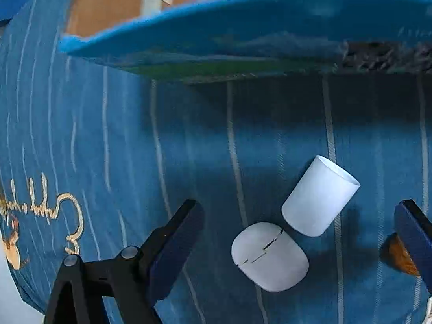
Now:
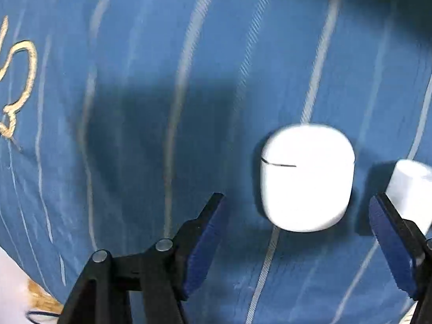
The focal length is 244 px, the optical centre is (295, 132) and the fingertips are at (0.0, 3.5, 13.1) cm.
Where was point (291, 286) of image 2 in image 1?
out of view
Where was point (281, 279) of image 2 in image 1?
out of view
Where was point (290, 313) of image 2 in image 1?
out of view
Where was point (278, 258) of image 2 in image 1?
[272, 311]
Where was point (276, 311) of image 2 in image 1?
out of view
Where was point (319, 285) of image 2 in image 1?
out of view
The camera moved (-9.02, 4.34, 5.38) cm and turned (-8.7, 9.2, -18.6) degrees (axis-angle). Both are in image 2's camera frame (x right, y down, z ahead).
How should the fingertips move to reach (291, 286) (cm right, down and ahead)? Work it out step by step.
Match in image 1: out of view, so can't triangulate
Depth ≈ 15.1 cm
Right of the camera ≈ -0.3 cm
Down from the camera ≈ 11.2 cm
Offset = (right, down, depth) - fingertips = (-0.3, 11.2, 15.1) - (0.0, 3.5, 13.1) = (-0.3, 7.7, 2.0) cm
Between the fingers? no
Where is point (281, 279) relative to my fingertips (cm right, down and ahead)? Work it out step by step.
Match in image 1: out of view, so can't triangulate
Depth ≈ 14.8 cm
Right of the camera ≈ -1.0 cm
Down from the camera ≈ 10.3 cm
Offset = (right, down, depth) - fingertips = (-1.0, 10.3, 14.8) - (0.0, 3.5, 13.1) = (-1.0, 6.8, 1.7) cm
Between the fingers? no
